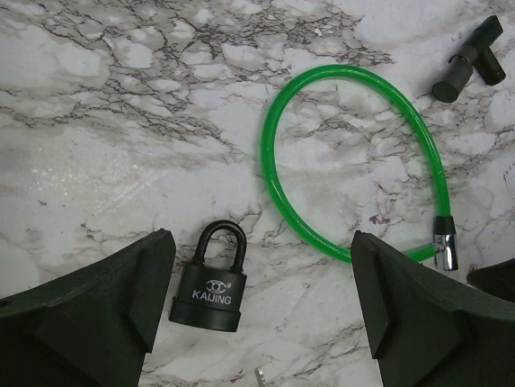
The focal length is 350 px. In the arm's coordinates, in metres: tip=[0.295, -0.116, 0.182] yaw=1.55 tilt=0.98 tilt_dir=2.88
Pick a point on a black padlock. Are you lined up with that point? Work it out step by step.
Black padlock: at (209, 292)
Spot straight below the gripper: (208, 230)
Offset right in the picture ~ 0.000 m
Offset up in the picture ~ -0.049 m
Picture right, in the arm's axes = (cos(yaw), sin(yaw)) = (cos(1.55), sin(1.55)) = (0.021, 1.000)
Picture up, in the arm's axes = (-sin(yaw), cos(yaw)) = (-1.000, 0.021)
Move = offset right * picture right + offset up * picture up = 0.000 * (0.021, 1.000) + (-0.049) * (-1.000, 0.021) = (0.049, -0.001) m
New position = tip + move = (0.295, -0.116) + (0.049, -0.001) = (0.344, -0.117) m
Distance to move = sqrt(0.049**2 + (-0.001)**2) = 0.049 m
Lined up (within 0.02 m)? 0.049 >= 0.02, so no
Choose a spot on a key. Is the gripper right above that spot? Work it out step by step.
Key: at (260, 375)
Spot straight below the gripper: (208, 230)
Offset right in the picture ~ 0.051 m
Offset up in the picture ~ -0.134 m
Picture right, in the arm's axes = (cos(yaw), sin(yaw)) = (cos(1.55), sin(1.55)) = (0.021, 1.000)
Picture up, in the arm's axes = (-sin(yaw), cos(yaw)) = (-1.000, 0.021)
Move = offset right * picture right + offset up * picture up = 0.051 * (0.021, 1.000) + (-0.134) * (-1.000, 0.021) = (0.135, 0.048) m
New position = tip + move = (0.295, -0.116) + (0.135, 0.048) = (0.430, -0.068) m
Distance to move = sqrt(0.135**2 + 0.048**2) = 0.143 m
Lined up (within 0.02 m)? 0.143 >= 0.02, so no
